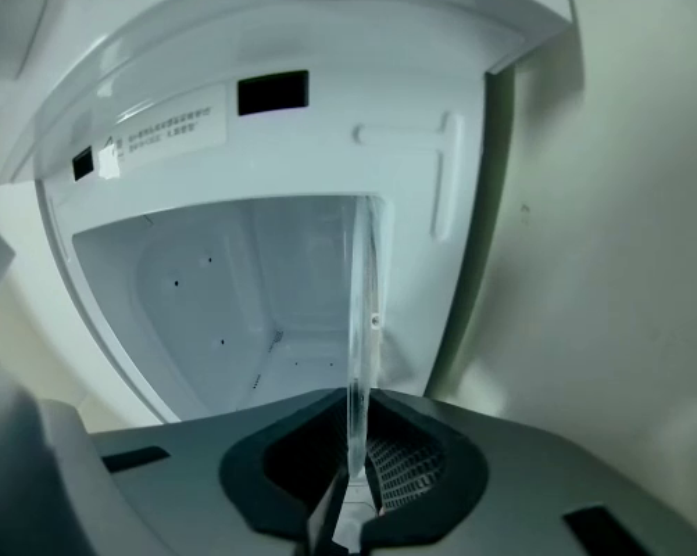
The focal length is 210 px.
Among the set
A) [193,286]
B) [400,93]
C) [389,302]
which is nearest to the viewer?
[400,93]

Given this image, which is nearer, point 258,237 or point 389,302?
point 389,302

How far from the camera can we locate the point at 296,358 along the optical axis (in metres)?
0.373

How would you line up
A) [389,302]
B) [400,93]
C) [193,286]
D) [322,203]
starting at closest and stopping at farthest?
[400,93]
[389,302]
[193,286]
[322,203]

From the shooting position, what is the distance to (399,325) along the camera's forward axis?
0.103m

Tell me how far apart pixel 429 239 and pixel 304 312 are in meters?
0.352

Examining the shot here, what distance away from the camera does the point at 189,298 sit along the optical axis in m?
0.211

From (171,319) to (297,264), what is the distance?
21.8 centimetres

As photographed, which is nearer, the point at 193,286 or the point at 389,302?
the point at 389,302

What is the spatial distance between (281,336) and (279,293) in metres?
0.089

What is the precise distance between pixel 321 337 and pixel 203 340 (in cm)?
22.2

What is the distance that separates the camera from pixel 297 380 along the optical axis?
13.22 inches

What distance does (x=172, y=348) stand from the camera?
7.12 inches

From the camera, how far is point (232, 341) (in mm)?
283

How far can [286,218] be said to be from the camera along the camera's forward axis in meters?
0.333

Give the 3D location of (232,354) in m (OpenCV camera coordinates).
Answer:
(-0.172, 0.110, 0.279)

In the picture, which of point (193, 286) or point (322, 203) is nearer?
point (193, 286)

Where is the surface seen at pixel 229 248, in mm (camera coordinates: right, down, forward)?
(-169, -42, 279)

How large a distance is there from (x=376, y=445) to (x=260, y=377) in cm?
30.6

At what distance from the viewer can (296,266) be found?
37.0 centimetres

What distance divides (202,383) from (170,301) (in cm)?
10.7

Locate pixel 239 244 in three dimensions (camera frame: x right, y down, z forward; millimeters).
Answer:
(-174, -54, 316)

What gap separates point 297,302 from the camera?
0.398m
